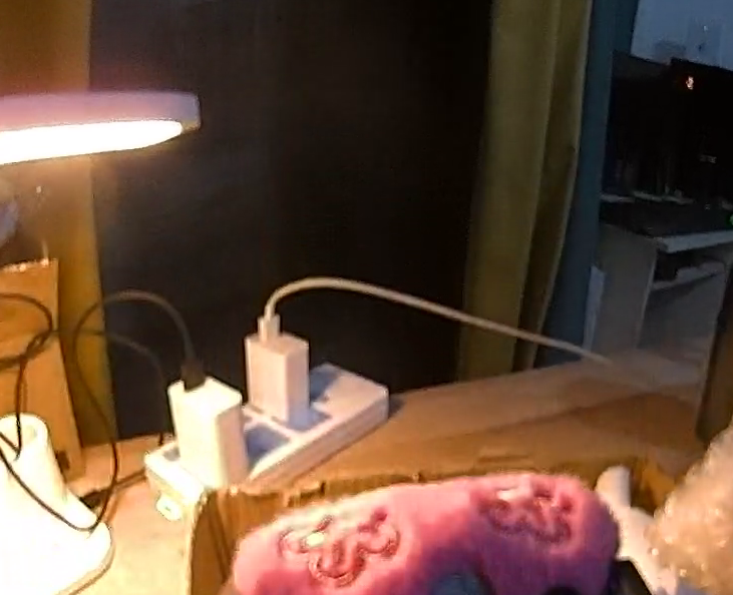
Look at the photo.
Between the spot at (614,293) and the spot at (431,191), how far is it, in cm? roughly 49.2 cm
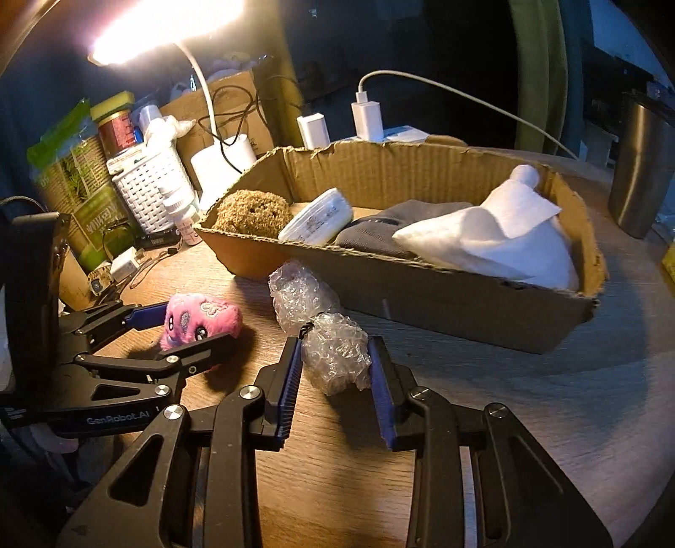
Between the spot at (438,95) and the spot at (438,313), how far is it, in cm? roughly 75.7 cm
